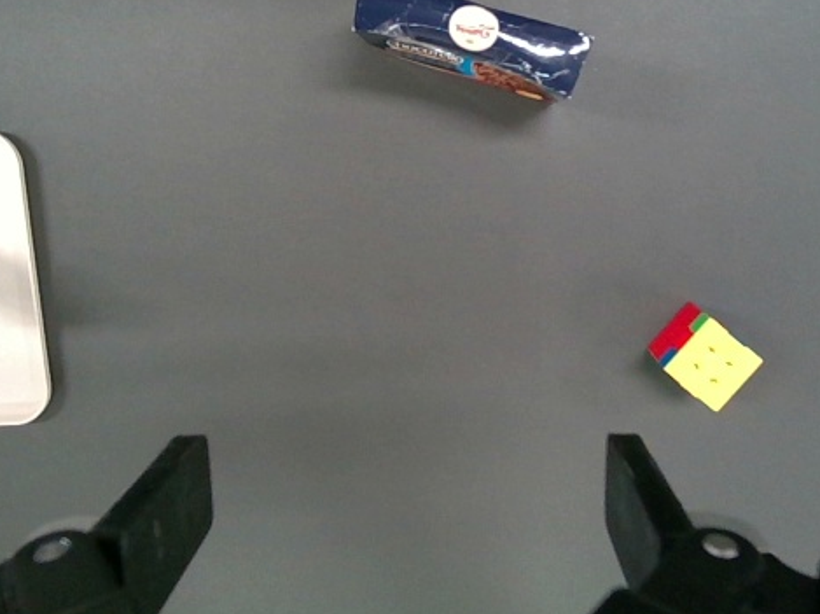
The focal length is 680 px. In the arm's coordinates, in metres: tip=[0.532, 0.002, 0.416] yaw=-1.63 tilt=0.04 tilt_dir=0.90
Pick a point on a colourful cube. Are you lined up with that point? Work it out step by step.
Colourful cube: at (693, 347)
Where the gripper would land: (451, 225)
Gap right in the picture ≈ 0.190 m
Gap up in the picture ≈ -0.093 m
Picture right, in the arm's axes = (cos(yaw), sin(yaw)) = (cos(-1.63), sin(-1.63)) = (-0.059, -0.998)
Picture up, in the arm's axes = (-sin(yaw), cos(yaw)) = (0.998, -0.059)
Move = gap right * picture right + gap up * picture up = 0.190 * (-0.059, -0.998) + (-0.093) * (0.998, -0.059) = (-0.104, -0.184) m
Goal = tip + move = (0.532, 0.002) + (-0.104, -0.184) = (0.428, -0.182) m
Length of the move = sqrt((-0.104)^2 + (-0.184)^2) = 0.211 m
Lined up (within 0.02 m)? 0.211 >= 0.02, so no
